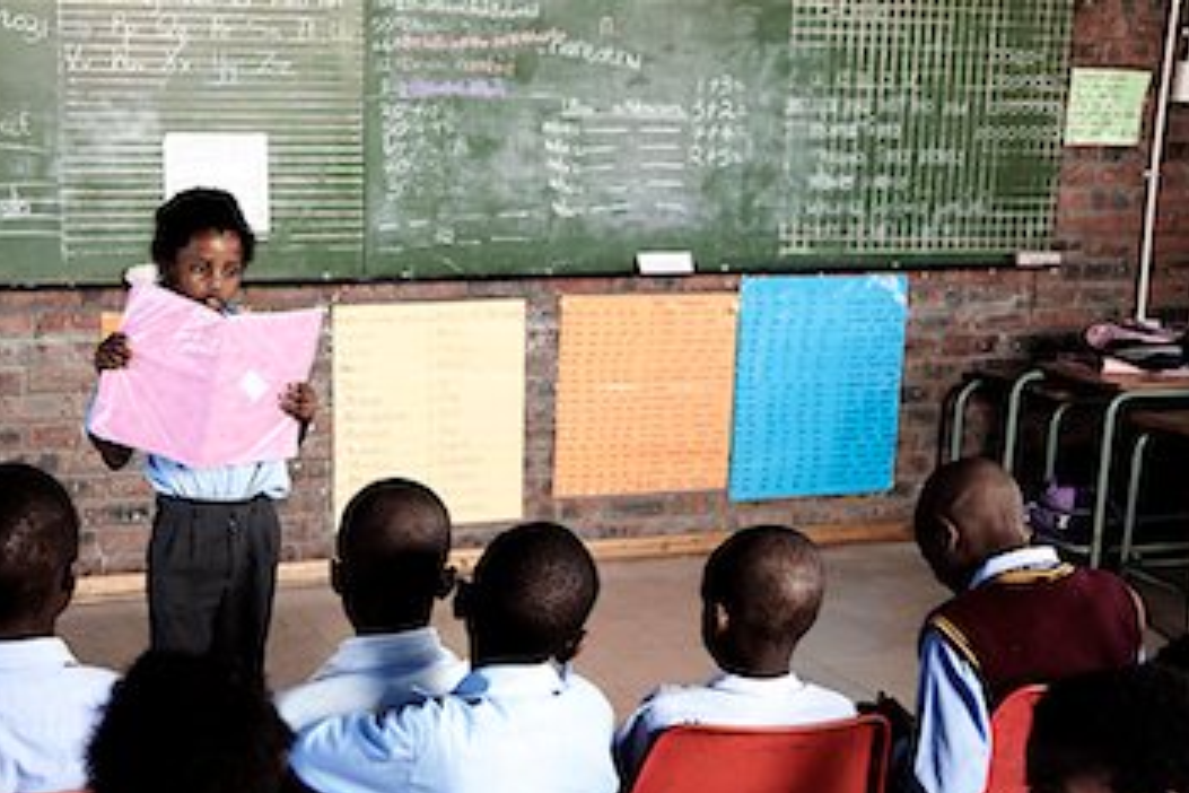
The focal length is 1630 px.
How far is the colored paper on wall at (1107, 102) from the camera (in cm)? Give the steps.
Endpoints: (1066, 106), (1146, 106)
Actual span ≈ 28.9 cm
Span in the image = 1146 − 1066 = 80 px
Depth = focal length × actual span / span in the image = 1630 × 28.9 / 80 = 588.8 cm
